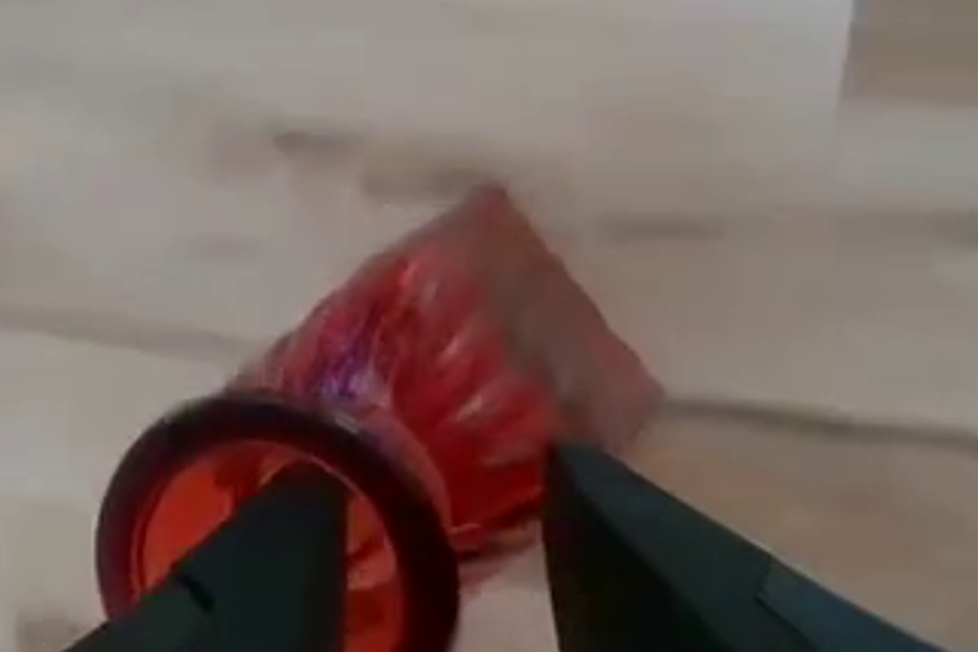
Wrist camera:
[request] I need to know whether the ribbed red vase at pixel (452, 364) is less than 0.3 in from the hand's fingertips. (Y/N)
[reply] N
